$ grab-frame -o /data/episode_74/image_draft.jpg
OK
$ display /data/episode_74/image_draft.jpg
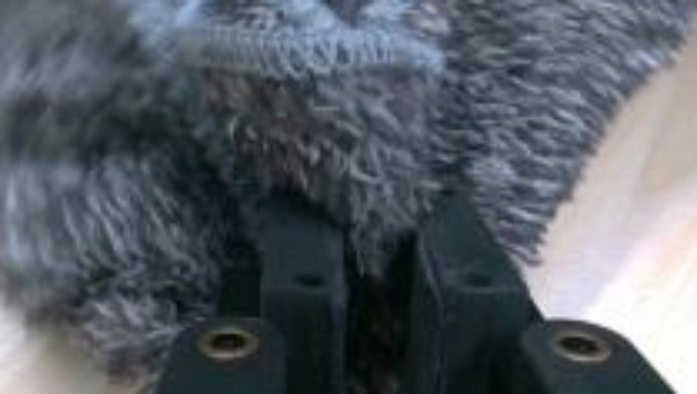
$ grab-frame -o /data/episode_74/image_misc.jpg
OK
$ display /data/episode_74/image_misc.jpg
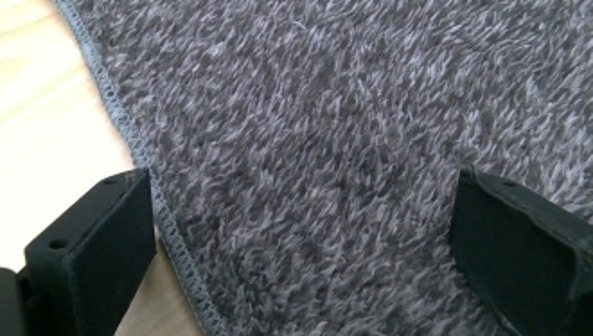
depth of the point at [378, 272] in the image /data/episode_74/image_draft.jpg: 9.5 cm
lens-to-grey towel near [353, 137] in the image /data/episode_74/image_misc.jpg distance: 10.0 cm
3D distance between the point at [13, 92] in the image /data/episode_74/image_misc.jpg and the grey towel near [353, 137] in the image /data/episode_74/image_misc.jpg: 10.8 cm
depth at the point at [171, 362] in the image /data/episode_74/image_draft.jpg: 6.8 cm
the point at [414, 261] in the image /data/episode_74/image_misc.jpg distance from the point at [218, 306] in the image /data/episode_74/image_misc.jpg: 4.9 cm
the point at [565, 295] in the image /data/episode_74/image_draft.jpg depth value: 15.3 cm
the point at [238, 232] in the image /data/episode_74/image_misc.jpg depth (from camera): 9.0 cm
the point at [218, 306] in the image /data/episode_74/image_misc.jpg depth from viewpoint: 9.7 cm
